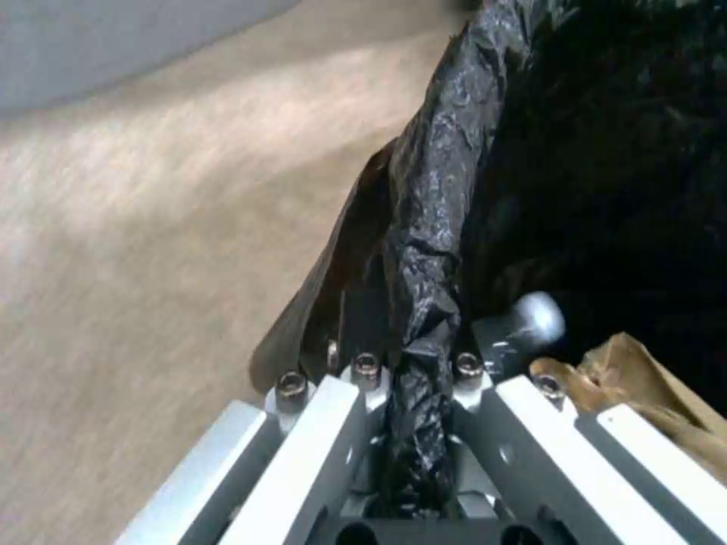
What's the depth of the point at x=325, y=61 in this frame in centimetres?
53.7 centimeters

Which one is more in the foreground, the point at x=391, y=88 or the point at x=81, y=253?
the point at x=81, y=253

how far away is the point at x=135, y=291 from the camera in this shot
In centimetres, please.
31.3 centimeters

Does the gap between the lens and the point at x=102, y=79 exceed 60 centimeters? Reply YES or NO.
NO

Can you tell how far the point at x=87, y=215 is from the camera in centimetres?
31.7 centimeters

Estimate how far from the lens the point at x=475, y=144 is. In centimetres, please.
12.0 centimeters

